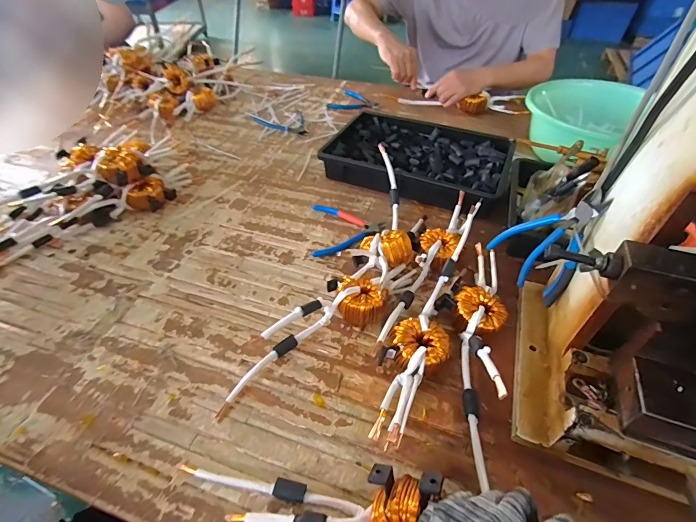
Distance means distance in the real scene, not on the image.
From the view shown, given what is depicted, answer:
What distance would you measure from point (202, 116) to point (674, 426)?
3.796ft

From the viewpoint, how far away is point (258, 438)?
1.306ft

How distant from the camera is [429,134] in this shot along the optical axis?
2.743 feet

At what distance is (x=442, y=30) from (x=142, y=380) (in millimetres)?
1297

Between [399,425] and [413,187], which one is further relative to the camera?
[413,187]

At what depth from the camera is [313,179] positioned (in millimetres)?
788

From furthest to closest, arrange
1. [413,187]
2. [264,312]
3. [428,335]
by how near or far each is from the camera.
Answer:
[413,187] > [264,312] > [428,335]

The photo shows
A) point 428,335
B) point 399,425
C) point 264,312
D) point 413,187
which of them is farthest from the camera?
point 413,187

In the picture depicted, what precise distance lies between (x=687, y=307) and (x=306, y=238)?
50.7 centimetres

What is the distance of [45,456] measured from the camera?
38.3cm

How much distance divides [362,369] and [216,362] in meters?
0.193

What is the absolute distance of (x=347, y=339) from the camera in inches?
19.44

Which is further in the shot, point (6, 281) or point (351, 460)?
point (6, 281)

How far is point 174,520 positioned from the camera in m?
0.344

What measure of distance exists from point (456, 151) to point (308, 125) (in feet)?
1.394

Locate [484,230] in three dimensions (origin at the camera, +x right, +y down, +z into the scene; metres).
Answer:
(0.256, -0.058, 0.668)

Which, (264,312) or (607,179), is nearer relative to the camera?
(607,179)

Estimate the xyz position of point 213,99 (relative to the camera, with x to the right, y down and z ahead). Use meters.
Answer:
(-0.388, -0.466, 1.024)

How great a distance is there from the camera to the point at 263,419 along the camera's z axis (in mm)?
415

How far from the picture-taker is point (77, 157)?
675 millimetres

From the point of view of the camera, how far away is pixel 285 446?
15.51 inches

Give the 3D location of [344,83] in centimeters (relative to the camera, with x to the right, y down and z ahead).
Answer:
(-1.2, -60.5, 120.8)

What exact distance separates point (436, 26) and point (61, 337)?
130.9 cm
